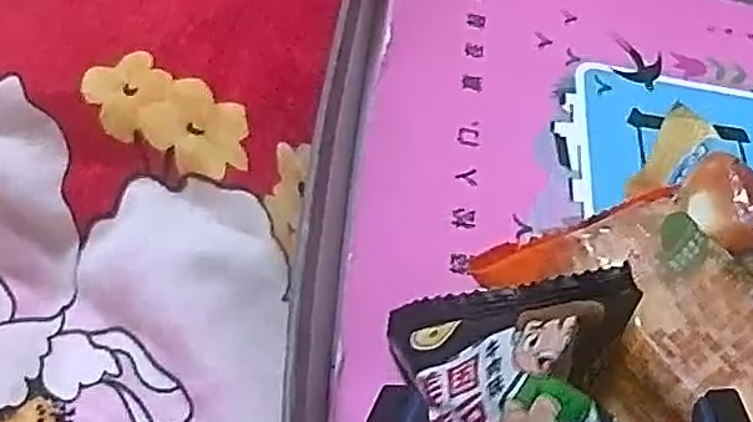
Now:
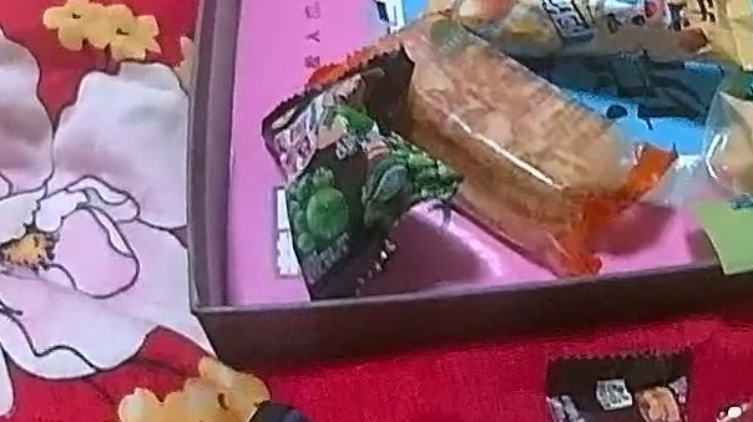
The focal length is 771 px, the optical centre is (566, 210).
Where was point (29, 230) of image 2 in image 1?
[32, 391]
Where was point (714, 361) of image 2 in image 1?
out of view
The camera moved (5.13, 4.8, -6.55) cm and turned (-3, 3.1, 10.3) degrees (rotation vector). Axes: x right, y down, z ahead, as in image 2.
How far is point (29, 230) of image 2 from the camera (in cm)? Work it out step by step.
In image 1: (32, 391)
Lens distortion: too large to triangulate
Depth by eye: about 19.6 cm
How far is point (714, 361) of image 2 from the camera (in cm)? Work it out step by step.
In image 1: out of view, so can't triangulate
Depth by eye: about 20.0 cm
